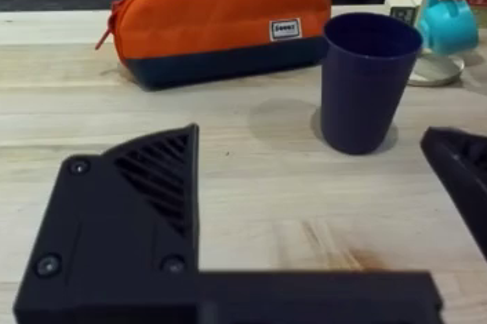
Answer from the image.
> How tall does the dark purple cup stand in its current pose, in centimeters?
11
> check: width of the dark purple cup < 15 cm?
Yes.
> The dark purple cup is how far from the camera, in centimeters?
37
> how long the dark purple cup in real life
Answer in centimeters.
12
